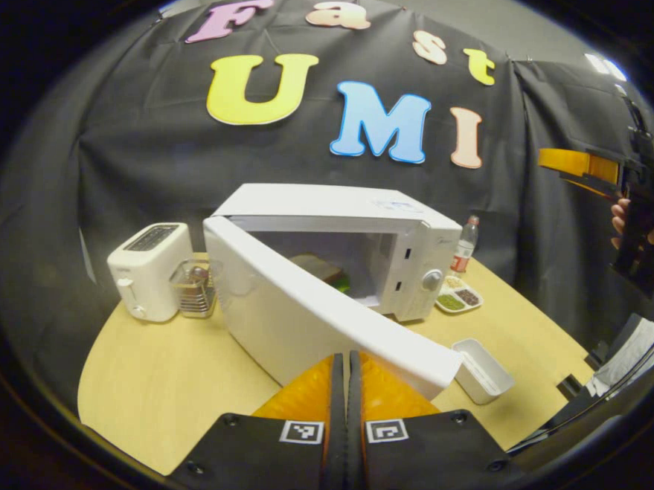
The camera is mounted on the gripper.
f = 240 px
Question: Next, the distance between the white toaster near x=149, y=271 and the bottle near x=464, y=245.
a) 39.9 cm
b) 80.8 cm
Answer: b

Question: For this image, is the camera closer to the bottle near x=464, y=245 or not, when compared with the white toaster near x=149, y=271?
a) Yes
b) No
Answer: b

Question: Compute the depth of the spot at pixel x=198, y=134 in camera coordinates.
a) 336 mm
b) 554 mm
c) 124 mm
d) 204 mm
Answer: b

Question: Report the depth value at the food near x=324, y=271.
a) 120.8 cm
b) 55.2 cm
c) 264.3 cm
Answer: b

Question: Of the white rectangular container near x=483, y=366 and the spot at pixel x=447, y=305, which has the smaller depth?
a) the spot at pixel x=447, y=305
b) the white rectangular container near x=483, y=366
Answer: b

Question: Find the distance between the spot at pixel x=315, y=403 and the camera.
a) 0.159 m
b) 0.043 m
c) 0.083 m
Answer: c

